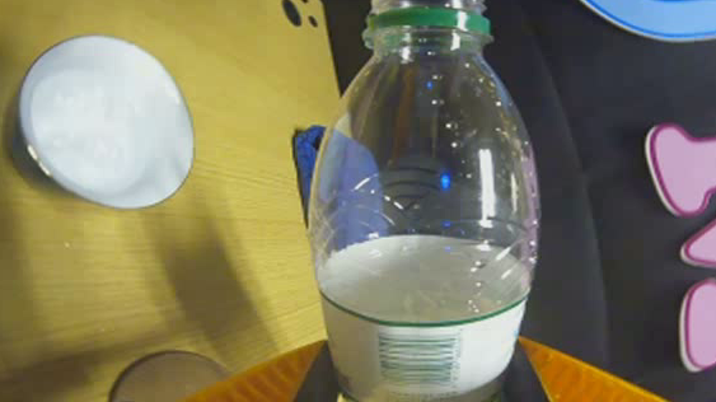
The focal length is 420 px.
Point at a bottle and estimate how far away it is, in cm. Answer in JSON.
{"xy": [424, 239], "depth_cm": 9.7}
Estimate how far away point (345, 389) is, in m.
0.128
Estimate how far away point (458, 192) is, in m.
0.095
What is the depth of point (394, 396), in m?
0.114
